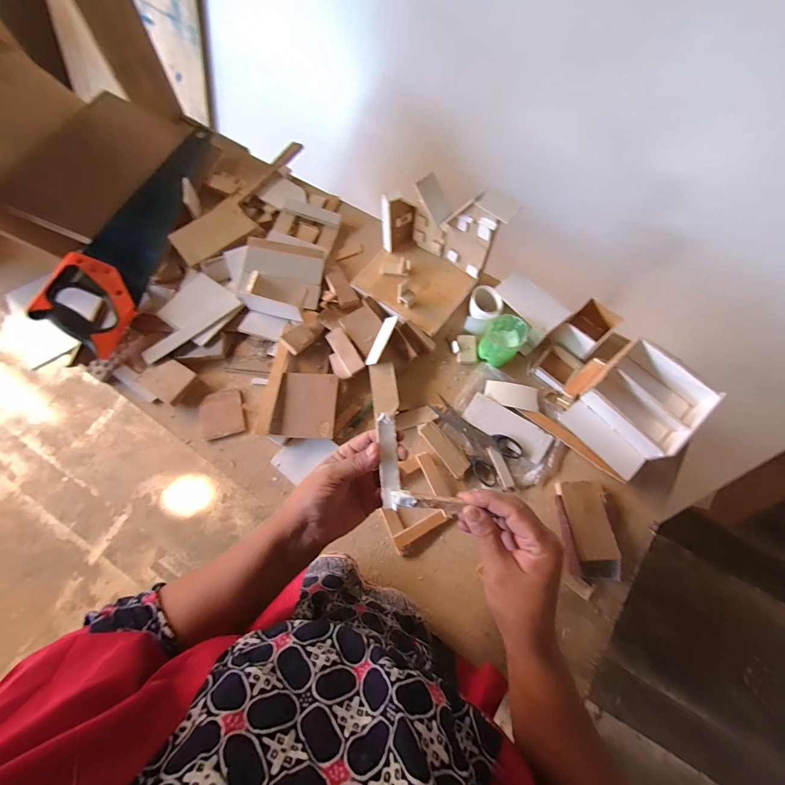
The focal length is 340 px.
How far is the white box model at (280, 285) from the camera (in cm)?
58.9
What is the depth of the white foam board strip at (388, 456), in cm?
33.0
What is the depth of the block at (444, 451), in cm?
51.3
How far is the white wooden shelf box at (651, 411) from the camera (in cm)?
50.1
